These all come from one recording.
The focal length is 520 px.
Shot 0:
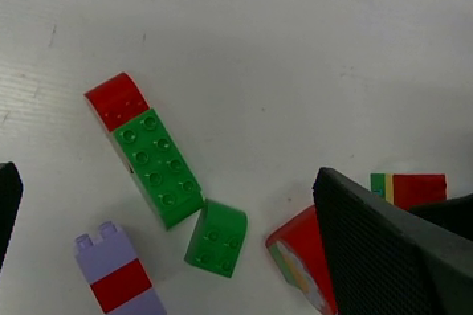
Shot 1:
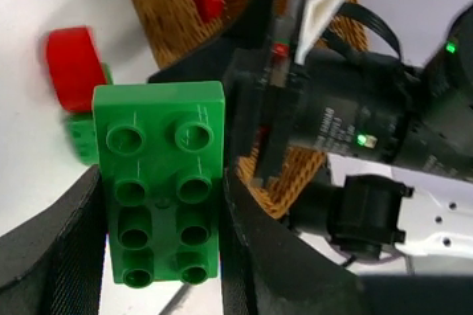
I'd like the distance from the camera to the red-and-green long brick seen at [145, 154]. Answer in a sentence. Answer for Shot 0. Looking through the camera, the red-and-green long brick seen at [145, 154] is about 0.33 m away.
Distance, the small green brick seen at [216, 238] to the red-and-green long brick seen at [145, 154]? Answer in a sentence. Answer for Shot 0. Taking depth into account, the small green brick seen at [216, 238] and the red-and-green long brick seen at [145, 154] are 0.08 m apart.
